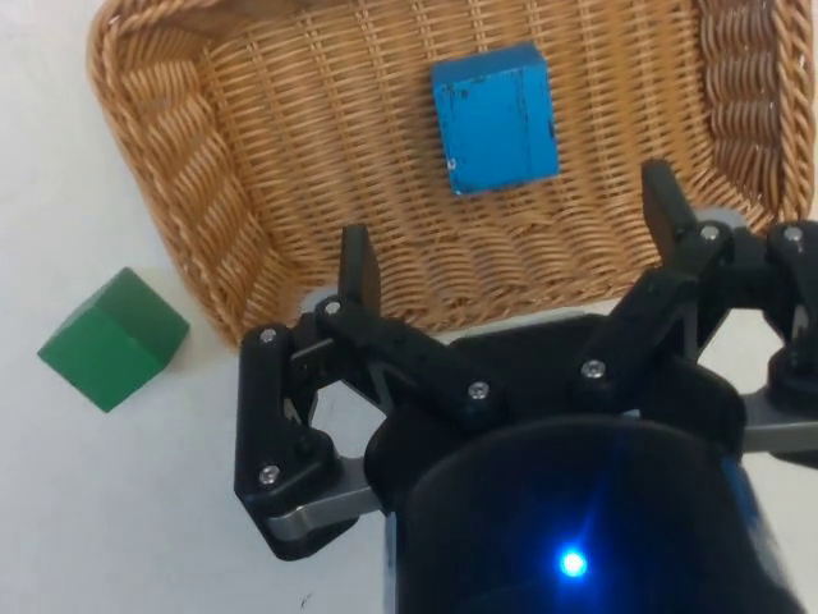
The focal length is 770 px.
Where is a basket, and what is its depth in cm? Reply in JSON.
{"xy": [179, 154], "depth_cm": 37.4}
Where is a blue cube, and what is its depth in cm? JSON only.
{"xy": [493, 118], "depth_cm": 34.2}
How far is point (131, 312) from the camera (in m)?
0.43
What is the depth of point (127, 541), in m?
0.55
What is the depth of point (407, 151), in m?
0.40
